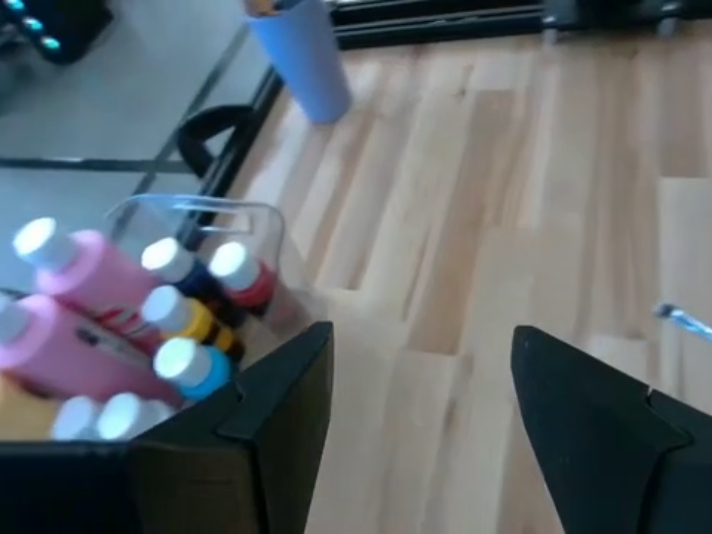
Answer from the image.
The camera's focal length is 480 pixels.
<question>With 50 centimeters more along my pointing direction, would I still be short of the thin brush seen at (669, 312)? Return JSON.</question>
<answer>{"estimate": false}</answer>
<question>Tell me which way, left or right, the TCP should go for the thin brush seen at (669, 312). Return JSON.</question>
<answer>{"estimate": "right"}</answer>
